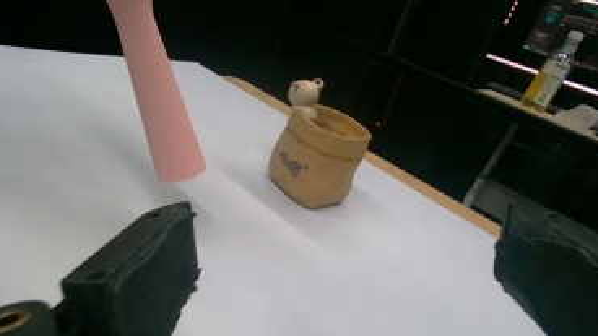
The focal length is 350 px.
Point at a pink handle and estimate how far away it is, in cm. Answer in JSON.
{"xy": [174, 146], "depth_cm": 21.0}
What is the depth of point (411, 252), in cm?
32.1
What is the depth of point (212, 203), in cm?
28.9
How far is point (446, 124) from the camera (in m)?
1.659
